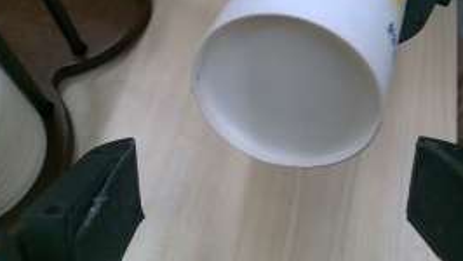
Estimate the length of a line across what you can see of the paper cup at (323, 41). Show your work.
True span: about 4.7 cm
Opposite edges: (215, 20), (391, 54)
Span in the image = sqrt((391 - 215)^2 + (54 - 20)^2) = 179 px
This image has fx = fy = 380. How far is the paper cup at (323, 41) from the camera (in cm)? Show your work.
Depth = focal length * true span / span in the image = 380 * 4.7 / 179 = 10.0 cm
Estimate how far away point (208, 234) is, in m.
0.181
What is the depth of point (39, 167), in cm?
17.2
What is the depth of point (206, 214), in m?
0.184
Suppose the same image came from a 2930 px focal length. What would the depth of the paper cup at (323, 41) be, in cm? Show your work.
Depth = focal length * true span / span in the image = 2930 * 4.7 / 179 = 76.9 cm
